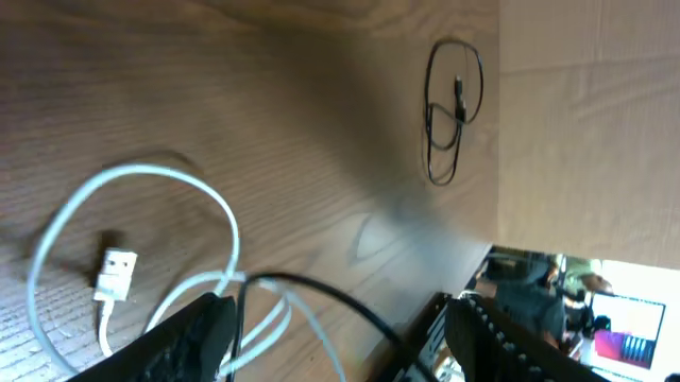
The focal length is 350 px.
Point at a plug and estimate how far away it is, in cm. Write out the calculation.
Position in the image: (114, 277)
Opposite edges: (108, 301), (121, 249)
Size in pixels = √((121 - 108)² + (301 - 249)²) = 54 px
True size ≈ 2.7 cm
Distance from the camera = focal length · true size / size in pixels = 350 · 2.7 / 54 = 17.5 cm
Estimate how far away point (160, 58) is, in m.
0.188
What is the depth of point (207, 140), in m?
0.215
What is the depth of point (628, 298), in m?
2.177
